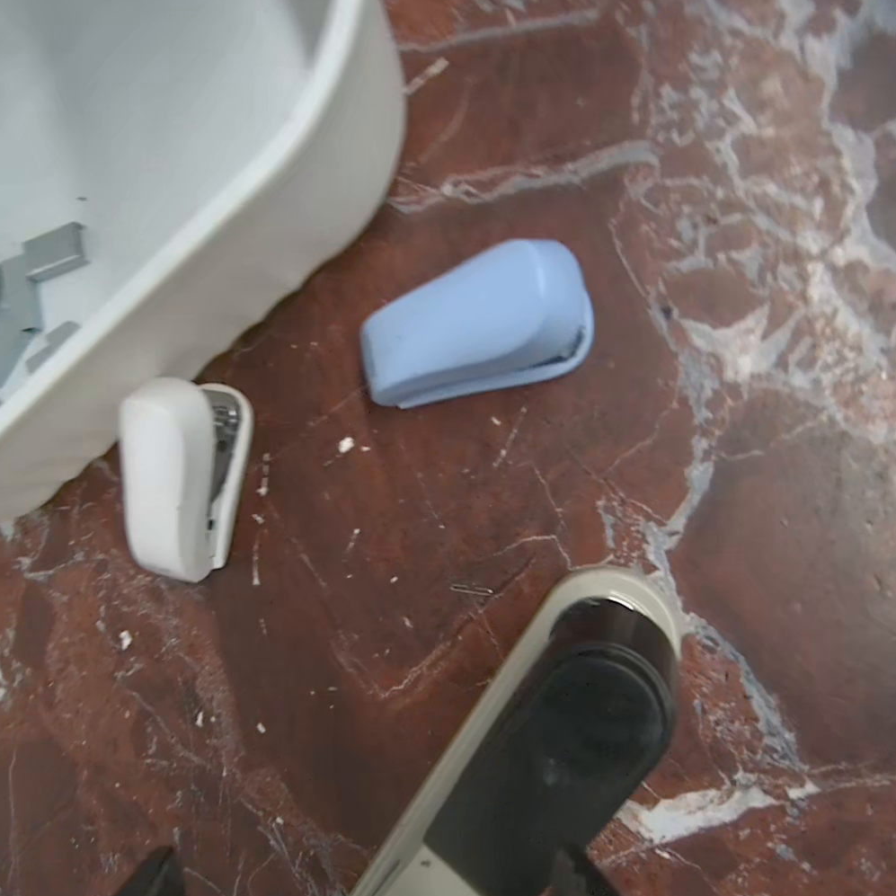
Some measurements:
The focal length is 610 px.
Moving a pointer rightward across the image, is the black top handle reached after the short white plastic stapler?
Yes
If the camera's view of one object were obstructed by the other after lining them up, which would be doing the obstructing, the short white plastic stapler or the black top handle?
The black top handle
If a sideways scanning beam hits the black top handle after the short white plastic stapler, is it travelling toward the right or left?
Right
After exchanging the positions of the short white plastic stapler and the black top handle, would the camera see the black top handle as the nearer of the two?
No
